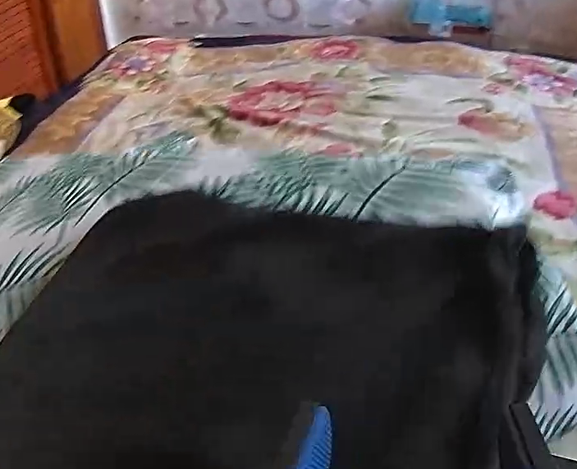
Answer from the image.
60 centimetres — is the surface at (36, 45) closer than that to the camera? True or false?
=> False
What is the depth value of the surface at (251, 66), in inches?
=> 54.5 inches
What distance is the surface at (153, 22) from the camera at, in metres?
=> 2.187 metres
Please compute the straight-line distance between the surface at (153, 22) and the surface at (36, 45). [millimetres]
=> 979 millimetres
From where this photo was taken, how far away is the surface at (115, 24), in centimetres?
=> 224.2 centimetres
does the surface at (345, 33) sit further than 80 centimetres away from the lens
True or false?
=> True
